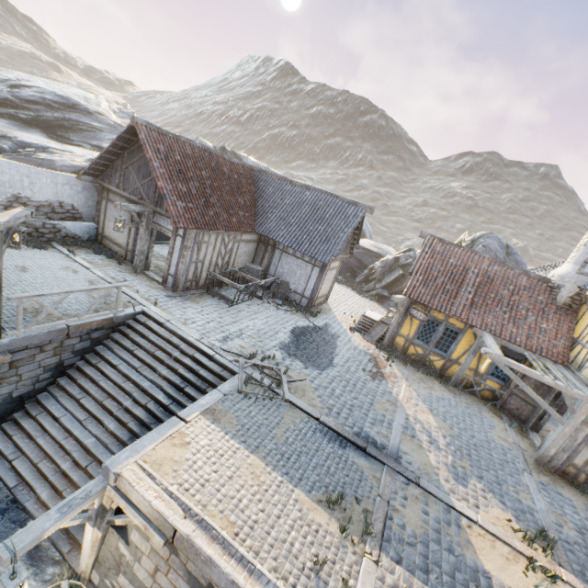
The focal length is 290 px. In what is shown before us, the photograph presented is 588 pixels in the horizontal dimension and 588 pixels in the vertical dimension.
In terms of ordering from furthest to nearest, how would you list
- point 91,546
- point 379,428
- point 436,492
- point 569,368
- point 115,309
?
point 569,368 > point 115,309 > point 379,428 > point 436,492 > point 91,546

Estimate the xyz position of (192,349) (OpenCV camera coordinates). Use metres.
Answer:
(-3.32, 1.82, 9.62)

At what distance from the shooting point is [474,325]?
491 inches

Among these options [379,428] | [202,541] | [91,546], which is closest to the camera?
[202,541]

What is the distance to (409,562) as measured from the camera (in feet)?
18.3

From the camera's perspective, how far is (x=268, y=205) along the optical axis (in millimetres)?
16219

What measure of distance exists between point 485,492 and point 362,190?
7635cm

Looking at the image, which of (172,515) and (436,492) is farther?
(436,492)

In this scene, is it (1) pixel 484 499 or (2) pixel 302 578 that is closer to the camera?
(2) pixel 302 578

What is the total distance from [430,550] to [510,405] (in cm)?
907

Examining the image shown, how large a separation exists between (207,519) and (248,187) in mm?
15027

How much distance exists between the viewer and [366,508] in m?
6.35

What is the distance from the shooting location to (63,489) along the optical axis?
23.5 ft

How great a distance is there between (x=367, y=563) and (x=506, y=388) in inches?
426

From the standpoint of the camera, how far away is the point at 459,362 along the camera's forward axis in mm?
13359

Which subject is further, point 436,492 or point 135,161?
point 135,161

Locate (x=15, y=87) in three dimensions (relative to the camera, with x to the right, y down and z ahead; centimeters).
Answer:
(-2008, -1485, 2117)

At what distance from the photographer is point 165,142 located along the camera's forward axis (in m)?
11.8

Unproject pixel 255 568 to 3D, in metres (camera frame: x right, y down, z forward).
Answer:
(-0.60, 4.33, 4.64)

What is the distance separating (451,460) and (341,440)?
3.58m

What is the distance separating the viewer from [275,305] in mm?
15062

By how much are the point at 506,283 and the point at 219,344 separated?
12884 millimetres

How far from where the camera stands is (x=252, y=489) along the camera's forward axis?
19.3 ft
